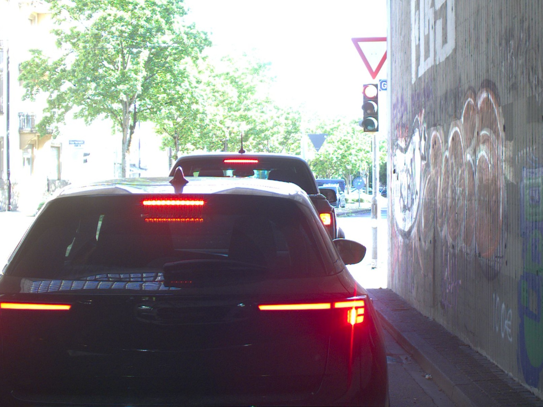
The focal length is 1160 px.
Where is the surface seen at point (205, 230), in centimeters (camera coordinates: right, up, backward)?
(-27, -11, -476)

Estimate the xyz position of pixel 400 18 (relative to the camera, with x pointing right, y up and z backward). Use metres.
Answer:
(1.72, 2.45, -15.49)

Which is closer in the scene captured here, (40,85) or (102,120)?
(40,85)

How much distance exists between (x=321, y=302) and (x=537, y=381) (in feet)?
12.8

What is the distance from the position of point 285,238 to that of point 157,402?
879 millimetres

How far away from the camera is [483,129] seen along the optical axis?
9807 millimetres

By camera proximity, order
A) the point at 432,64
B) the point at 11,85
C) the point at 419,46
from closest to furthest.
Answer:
1. the point at 432,64
2. the point at 419,46
3. the point at 11,85

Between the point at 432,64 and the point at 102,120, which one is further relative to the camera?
the point at 102,120

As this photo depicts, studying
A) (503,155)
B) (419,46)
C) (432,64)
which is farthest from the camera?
(419,46)

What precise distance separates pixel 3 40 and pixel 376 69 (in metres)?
43.6

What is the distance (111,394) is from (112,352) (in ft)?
0.50

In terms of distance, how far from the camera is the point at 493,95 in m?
9.40

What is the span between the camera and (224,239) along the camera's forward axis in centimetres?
474

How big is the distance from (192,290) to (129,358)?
340 millimetres

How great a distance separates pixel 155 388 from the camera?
4.27m

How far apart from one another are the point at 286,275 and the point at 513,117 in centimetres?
454

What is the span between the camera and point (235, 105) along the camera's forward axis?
250 feet

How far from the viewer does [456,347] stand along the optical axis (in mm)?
10225

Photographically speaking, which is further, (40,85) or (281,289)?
(40,85)

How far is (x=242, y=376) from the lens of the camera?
4266 millimetres

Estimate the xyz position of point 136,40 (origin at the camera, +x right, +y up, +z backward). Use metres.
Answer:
(-6.33, 7.62, -54.63)

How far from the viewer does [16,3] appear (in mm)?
60467

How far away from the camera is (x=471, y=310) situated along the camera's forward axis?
34.0ft
